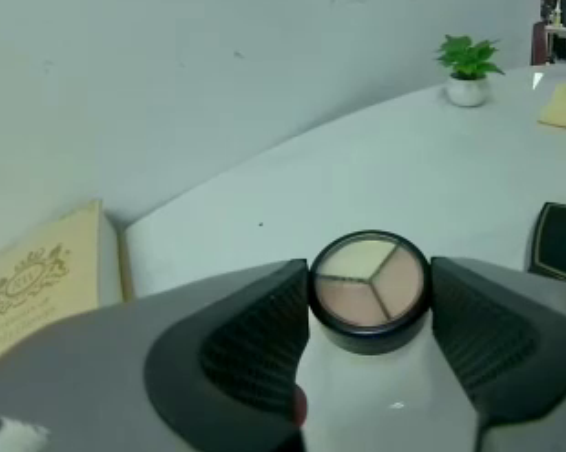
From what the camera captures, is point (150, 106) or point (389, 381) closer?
point (389, 381)

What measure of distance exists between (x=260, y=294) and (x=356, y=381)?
0.312 feet

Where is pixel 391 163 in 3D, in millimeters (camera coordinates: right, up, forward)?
(109, 61, 262)

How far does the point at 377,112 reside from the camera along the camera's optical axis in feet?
1.173

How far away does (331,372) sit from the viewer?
15.1 cm

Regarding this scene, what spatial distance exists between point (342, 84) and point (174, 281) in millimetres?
331

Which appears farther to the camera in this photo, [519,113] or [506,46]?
[506,46]

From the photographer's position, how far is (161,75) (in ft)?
0.829

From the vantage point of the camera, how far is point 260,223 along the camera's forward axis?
0.841ft

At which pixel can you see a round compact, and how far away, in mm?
(367, 281), 106 mm

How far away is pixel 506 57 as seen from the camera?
2.274ft

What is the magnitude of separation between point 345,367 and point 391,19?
48.9cm

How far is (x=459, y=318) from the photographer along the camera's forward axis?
0.079 m

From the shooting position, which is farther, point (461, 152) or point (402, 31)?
point (402, 31)

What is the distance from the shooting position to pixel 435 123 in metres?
0.293

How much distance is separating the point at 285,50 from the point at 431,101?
23.3cm

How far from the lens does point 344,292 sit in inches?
4.25

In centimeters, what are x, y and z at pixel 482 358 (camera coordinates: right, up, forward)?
(5.3, -4.3, 6.8)
